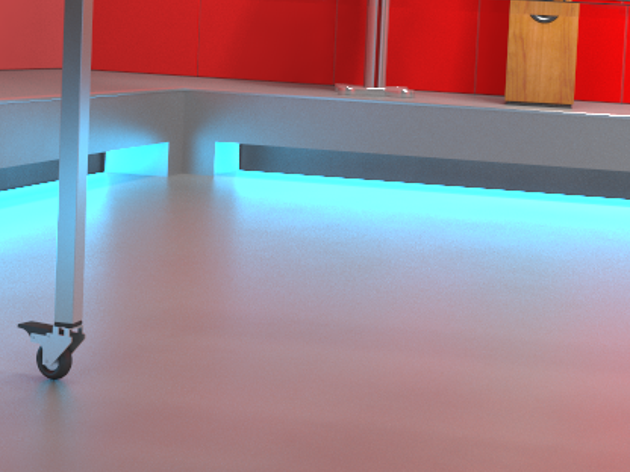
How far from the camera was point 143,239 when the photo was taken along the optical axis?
2797mm

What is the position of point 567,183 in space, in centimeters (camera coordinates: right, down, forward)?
(73, -15, 386)

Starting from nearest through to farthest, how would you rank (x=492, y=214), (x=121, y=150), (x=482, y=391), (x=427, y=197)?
(x=482, y=391)
(x=492, y=214)
(x=427, y=197)
(x=121, y=150)

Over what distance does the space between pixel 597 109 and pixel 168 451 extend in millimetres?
2701

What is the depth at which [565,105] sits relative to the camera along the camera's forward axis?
12.8 feet

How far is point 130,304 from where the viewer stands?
217 cm

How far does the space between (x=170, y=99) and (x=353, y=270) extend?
1.51m

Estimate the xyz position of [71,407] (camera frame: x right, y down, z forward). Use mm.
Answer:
(-273, 194, 1601)

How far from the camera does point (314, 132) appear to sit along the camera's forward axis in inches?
152

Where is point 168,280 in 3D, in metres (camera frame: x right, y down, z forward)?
(-0.25, 0.07, 2.38)

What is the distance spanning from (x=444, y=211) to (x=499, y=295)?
43.1 inches

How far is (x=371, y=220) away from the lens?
126 inches

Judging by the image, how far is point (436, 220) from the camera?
3.24m

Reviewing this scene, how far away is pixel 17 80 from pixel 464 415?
2.63 meters

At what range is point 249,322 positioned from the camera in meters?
2.06

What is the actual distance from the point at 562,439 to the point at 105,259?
125 cm

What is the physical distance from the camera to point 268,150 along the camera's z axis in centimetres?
413

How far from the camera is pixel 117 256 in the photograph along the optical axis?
8.51ft

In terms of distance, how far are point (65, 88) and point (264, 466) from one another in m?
0.54

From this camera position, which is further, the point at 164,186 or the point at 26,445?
the point at 164,186

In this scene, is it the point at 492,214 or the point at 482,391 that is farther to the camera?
the point at 492,214

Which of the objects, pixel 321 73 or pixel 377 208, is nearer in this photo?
pixel 377 208

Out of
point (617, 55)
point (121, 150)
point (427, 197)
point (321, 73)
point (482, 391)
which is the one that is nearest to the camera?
point (482, 391)
